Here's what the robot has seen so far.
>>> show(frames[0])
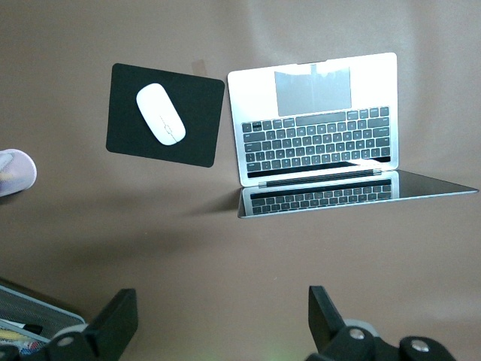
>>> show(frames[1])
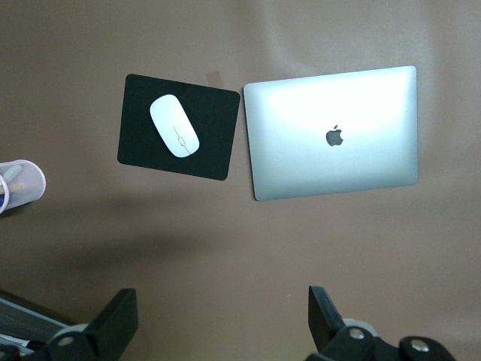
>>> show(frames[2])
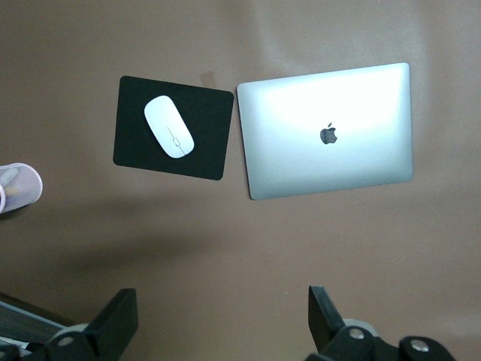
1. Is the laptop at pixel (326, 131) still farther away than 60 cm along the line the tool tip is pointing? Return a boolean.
false
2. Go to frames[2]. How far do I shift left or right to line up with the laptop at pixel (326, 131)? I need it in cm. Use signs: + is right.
16.0
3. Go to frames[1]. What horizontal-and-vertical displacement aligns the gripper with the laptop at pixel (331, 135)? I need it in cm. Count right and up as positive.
16.8, 11.6
